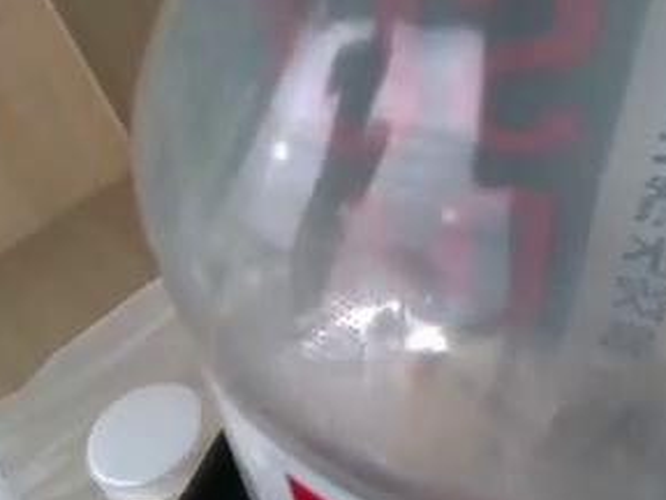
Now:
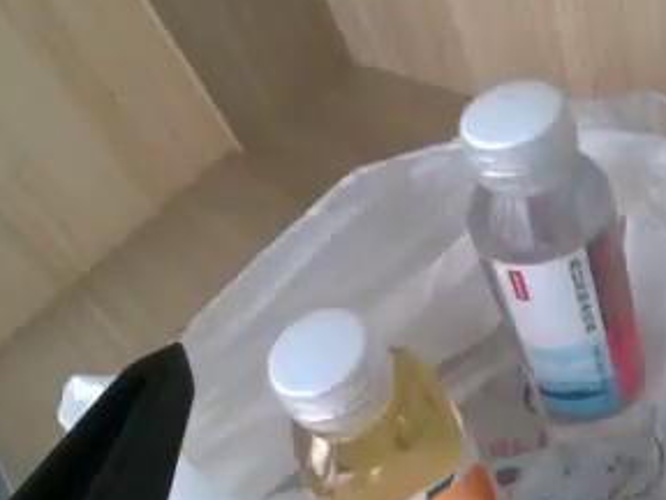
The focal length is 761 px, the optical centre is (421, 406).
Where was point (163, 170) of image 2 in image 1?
[55, 182]
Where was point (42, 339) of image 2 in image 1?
out of view
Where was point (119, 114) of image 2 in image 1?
[9, 119]
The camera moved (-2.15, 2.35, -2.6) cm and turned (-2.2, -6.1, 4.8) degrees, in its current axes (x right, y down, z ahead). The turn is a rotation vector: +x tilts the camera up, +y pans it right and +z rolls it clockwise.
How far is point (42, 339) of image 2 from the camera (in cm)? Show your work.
Match in image 1: out of view, so can't triangulate
Estimated depth ~ 65.5 cm
